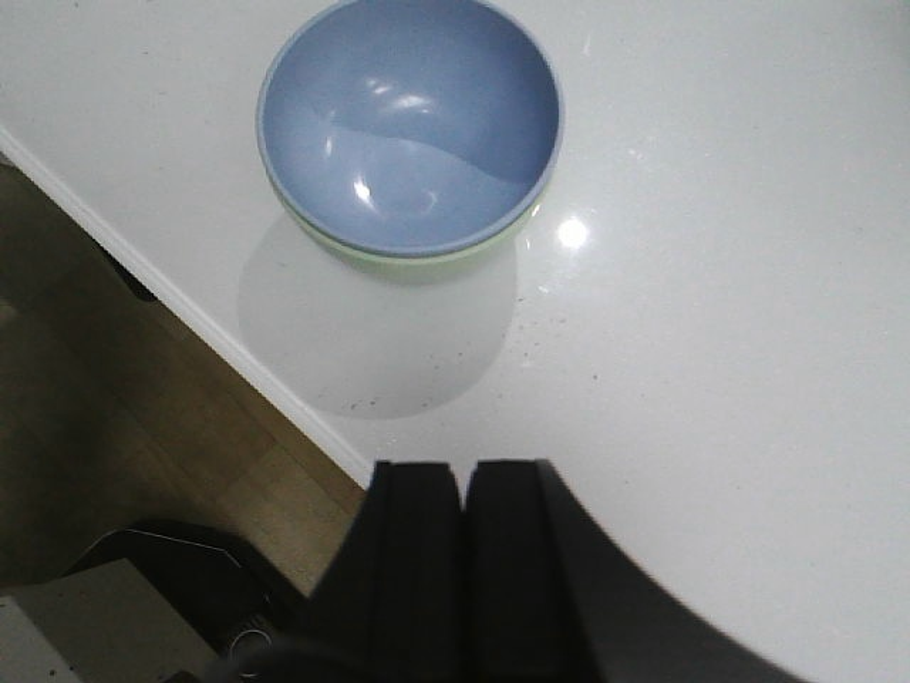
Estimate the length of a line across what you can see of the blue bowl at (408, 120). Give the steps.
Physical span ≈ 13.2 cm
Edges: (258, 129), (560, 129)
Apparent span = 560 - 258 = 302 px
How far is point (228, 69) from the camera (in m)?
0.411
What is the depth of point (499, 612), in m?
0.081
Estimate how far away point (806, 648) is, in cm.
29.0
